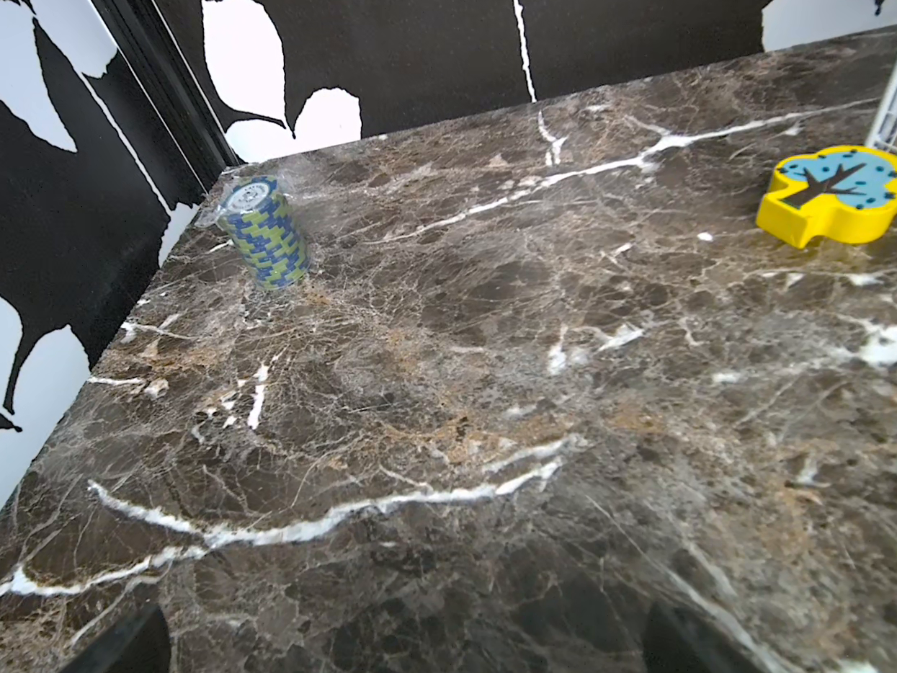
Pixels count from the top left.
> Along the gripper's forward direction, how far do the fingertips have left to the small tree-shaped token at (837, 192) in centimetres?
15.5 centimetres
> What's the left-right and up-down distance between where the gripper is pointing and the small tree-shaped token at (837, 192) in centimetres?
18.6 centimetres to the right, 5.2 centimetres up
